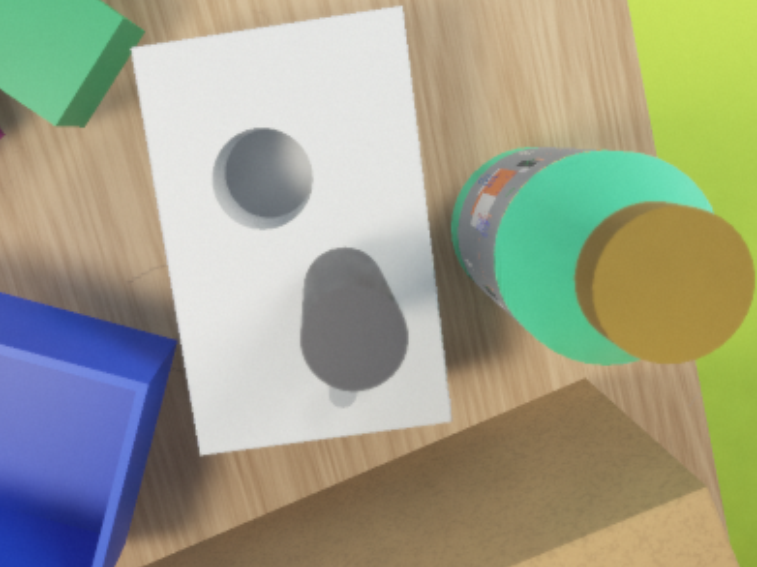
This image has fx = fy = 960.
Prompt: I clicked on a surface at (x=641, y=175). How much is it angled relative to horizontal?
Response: 65 degrees

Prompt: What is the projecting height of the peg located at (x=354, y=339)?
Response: 3 in

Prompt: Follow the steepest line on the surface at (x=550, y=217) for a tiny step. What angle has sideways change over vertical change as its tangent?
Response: 25 degrees

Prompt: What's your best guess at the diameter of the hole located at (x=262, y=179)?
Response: 1 in

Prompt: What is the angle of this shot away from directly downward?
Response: 9 degrees

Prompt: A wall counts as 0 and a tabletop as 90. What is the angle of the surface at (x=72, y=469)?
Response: 90 degrees

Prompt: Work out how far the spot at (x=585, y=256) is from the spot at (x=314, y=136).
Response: 3 in

